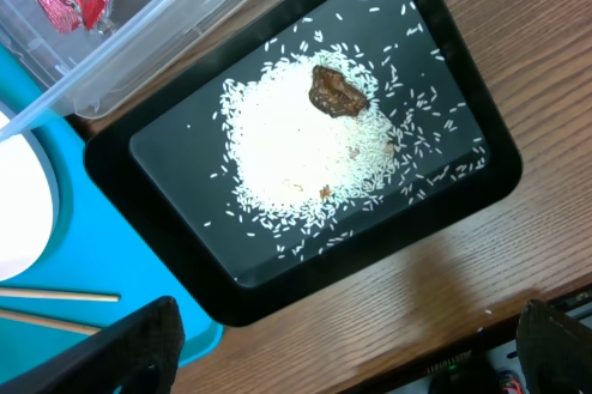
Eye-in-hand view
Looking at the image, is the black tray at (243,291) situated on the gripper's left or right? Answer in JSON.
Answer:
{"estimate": "left"}
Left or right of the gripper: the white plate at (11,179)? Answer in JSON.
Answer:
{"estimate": "left"}
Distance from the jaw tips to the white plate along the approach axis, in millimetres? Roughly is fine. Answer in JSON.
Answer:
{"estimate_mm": 219}
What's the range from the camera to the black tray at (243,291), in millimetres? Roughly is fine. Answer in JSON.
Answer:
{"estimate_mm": 351}
